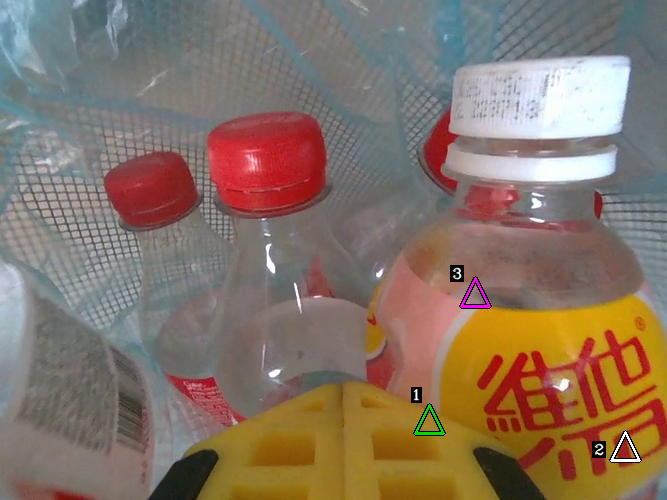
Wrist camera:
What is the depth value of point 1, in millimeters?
about 72 millimetres
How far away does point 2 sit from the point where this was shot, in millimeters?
about 74 millimetres
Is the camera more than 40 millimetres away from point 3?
yes
